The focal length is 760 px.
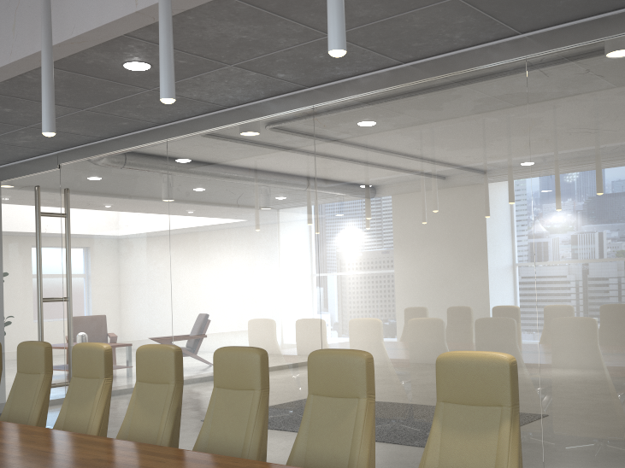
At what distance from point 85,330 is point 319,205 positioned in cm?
376

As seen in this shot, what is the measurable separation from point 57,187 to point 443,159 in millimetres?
5358

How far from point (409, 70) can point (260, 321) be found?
265 cm

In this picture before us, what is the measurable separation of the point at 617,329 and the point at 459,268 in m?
1.26

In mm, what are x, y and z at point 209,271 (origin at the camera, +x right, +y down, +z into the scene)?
(-1014, 368, 7509)

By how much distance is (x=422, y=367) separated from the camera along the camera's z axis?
5861 millimetres

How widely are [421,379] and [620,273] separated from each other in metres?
1.76

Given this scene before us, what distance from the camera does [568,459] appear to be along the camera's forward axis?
200 inches

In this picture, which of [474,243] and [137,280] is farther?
[137,280]

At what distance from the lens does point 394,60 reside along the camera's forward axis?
5909mm

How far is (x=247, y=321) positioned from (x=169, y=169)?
190cm

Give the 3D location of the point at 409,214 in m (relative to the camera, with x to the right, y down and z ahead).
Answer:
(0.77, -0.15, 5.99)

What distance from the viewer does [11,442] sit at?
15.0ft

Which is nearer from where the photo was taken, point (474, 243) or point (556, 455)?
point (556, 455)

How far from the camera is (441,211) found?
5804mm

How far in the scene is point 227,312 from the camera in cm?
732

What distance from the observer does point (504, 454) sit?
3.48 metres

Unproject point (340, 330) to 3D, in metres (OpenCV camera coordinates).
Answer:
(0.24, 0.82, 6.41)

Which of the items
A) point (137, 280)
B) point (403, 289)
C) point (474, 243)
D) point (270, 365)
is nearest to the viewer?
point (474, 243)

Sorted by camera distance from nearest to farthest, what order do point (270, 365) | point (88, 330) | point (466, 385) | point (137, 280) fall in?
point (466, 385) < point (270, 365) < point (137, 280) < point (88, 330)

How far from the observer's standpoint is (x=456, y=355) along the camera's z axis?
3751 millimetres

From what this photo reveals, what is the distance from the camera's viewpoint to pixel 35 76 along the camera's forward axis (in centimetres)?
615

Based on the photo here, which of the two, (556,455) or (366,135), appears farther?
(366,135)
